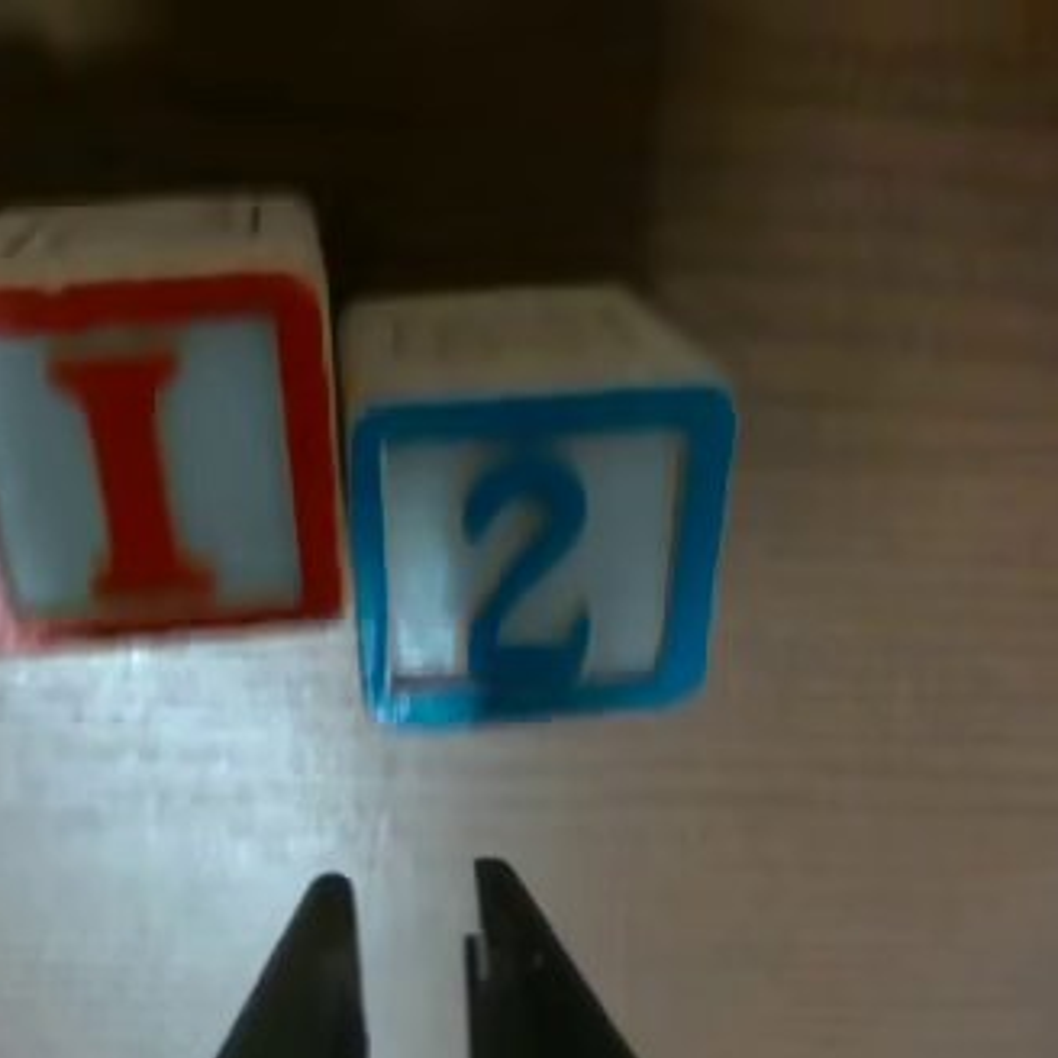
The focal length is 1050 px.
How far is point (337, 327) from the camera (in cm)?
10.4
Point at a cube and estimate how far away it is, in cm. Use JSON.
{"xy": [114, 324], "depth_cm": 7.3}
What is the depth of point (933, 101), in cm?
9.9
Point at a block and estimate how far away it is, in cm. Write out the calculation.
Location: (537, 404)
Edge pixels: (349, 517), (726, 493)
Size in the image = √((726 - 349)² + (517 - 493)²) = 378 px
Real size ≈ 3.0 cm
Depth = focal length × real size / size in the image = 1050 × 3.0 / 378 = 8.3 cm
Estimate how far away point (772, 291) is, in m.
0.107
